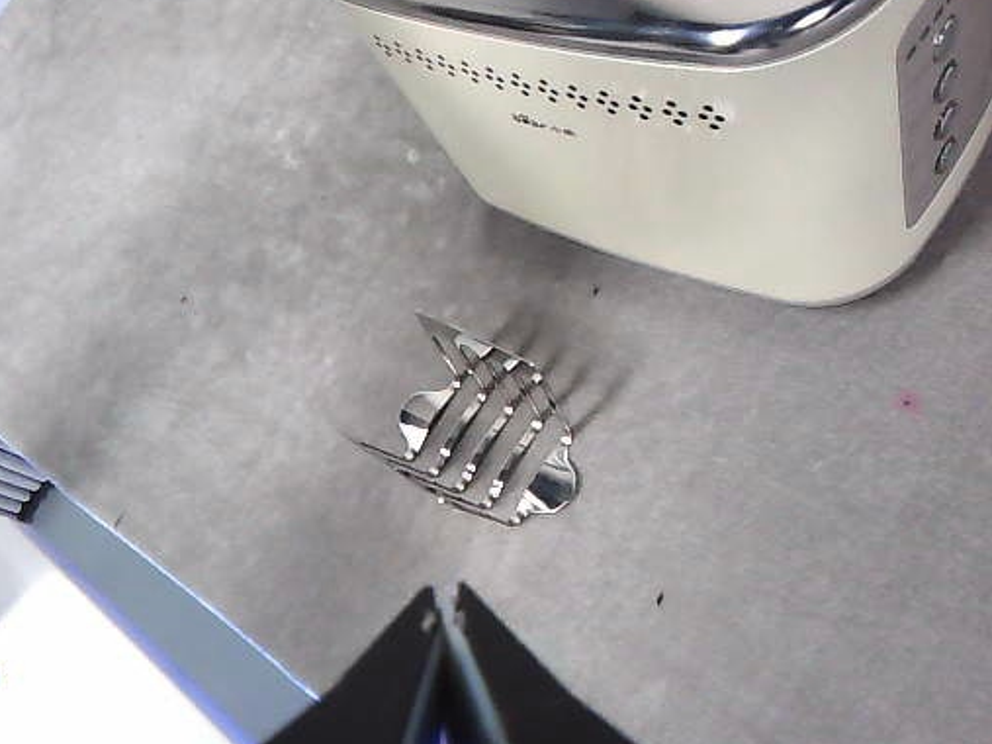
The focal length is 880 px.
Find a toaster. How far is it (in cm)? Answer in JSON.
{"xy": [758, 132], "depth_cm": 29.2}
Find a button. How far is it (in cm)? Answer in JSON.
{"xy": [949, 69], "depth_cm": 30.3}
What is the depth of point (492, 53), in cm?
33.2
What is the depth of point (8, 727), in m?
0.547
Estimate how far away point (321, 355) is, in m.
0.537
